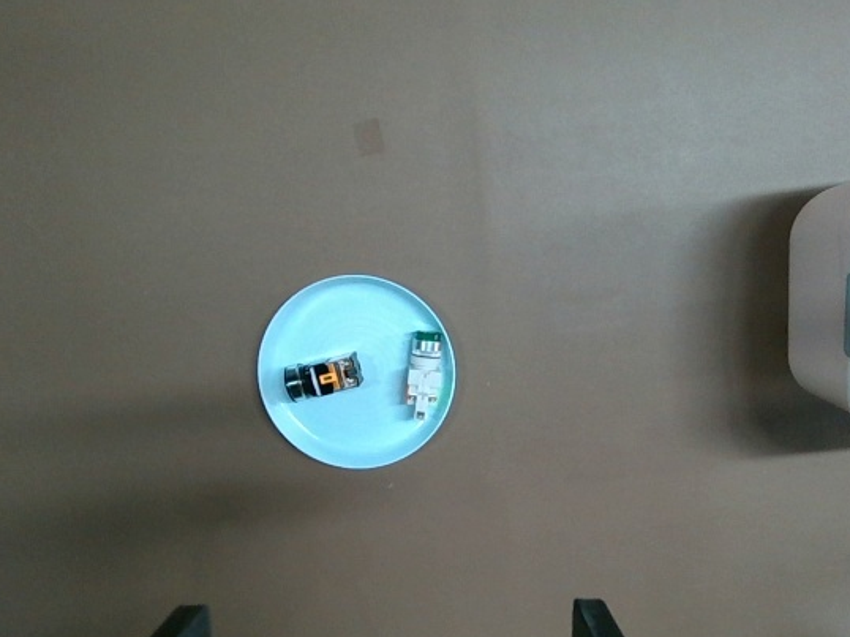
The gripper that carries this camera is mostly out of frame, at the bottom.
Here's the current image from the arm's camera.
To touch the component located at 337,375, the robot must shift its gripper 8.0 cm to the left, 3.4 cm up and 40.2 cm forward.
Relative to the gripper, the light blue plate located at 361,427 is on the left.
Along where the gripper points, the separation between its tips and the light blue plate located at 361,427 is 43.4 cm.
